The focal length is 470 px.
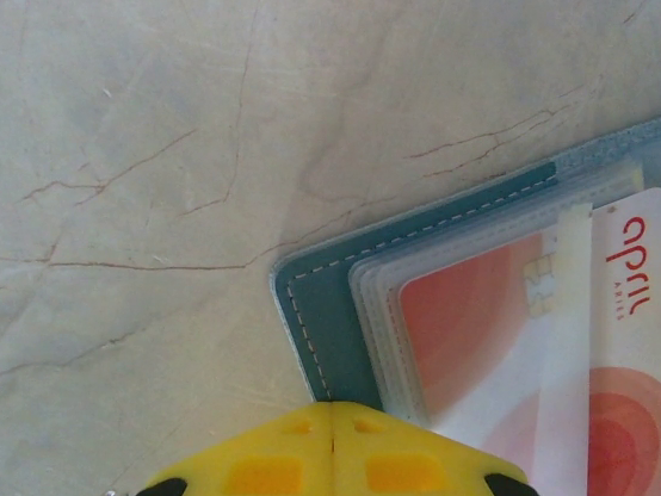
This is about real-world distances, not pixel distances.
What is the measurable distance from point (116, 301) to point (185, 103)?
0.034 m

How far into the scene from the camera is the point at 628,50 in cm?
9.3

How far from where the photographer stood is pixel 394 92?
8.2cm

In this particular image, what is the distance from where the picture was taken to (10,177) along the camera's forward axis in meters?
0.068

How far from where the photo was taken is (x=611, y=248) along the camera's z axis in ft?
0.286

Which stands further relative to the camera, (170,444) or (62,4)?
(170,444)

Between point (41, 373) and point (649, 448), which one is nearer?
point (41, 373)

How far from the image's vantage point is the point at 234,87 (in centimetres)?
7.4

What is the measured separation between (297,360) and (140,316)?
0.097ft

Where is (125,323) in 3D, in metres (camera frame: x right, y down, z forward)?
(-0.034, 0.013, 0.078)

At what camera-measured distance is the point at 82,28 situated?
6.6 cm

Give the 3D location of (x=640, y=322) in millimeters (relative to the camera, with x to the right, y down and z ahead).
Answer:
(62, 15, 93)

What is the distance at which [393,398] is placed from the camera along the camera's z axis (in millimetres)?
85

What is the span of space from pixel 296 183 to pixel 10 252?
0.046 metres

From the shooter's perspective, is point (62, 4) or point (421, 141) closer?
point (62, 4)

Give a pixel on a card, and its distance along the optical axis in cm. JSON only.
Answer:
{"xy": [623, 354], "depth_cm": 9.4}

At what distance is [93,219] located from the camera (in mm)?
73

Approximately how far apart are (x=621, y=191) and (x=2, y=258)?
0.351ft
